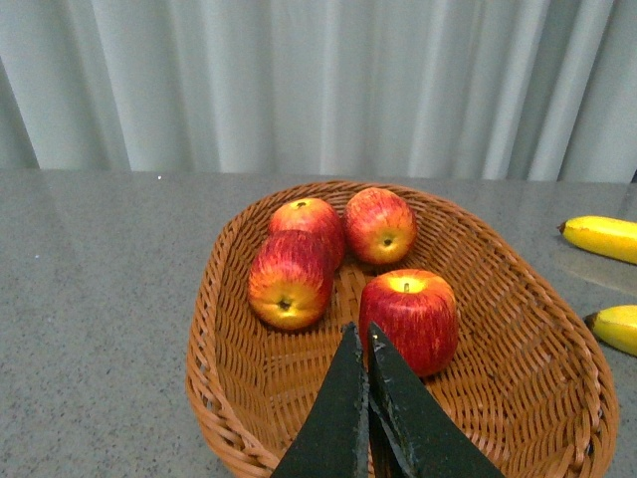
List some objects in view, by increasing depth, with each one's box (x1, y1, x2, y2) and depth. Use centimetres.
- red apple: [359, 269, 459, 377]; 23.7 cm
- brown wicker basket: [186, 180, 618, 478]; 24.6 cm
- red apple: [248, 230, 333, 331]; 27.8 cm
- yellow banana: [584, 305, 637, 357]; 30.7 cm
- red apple: [269, 197, 345, 270]; 34.2 cm
- red apple: [343, 187, 417, 265]; 34.3 cm
- yellow banana: [558, 216, 637, 264]; 42.1 cm

